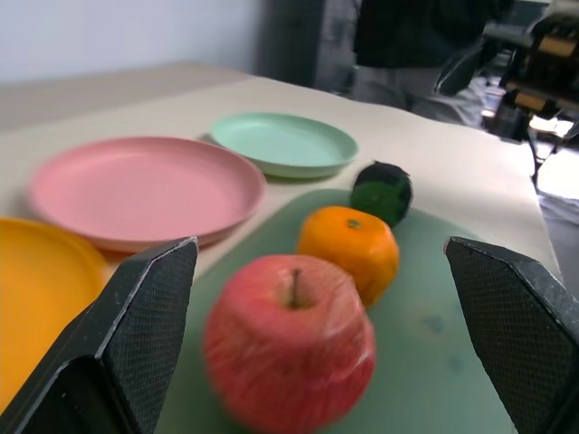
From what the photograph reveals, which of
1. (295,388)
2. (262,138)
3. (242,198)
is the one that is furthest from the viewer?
(262,138)

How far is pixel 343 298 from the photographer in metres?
0.15

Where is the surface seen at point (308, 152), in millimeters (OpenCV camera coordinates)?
(27, -90, 482)

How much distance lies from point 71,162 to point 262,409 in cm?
29.9

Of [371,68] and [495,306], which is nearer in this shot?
[495,306]

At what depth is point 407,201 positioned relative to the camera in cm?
31.2

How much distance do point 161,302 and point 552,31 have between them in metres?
0.28

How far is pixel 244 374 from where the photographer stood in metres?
0.13

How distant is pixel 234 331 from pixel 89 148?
29.4cm

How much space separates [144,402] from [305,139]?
1.578 ft

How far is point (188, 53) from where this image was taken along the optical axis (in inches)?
36.17

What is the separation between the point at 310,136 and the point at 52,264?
38.4cm

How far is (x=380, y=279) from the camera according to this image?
0.22 meters

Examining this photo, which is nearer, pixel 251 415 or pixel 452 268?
pixel 452 268

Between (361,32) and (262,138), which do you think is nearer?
(262,138)

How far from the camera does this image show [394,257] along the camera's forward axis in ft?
0.74

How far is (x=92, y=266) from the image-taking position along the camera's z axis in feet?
0.74

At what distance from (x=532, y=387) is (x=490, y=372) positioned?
13 millimetres

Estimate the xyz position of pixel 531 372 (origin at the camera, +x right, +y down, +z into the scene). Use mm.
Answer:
(46, 29, 67)

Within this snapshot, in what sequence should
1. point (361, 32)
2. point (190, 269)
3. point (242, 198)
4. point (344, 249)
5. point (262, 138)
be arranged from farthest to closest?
point (361, 32)
point (262, 138)
point (242, 198)
point (344, 249)
point (190, 269)

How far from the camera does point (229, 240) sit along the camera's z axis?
288 mm

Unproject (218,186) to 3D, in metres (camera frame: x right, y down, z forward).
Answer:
(-0.071, -0.032, 0.358)

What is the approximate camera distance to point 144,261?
7.4 cm
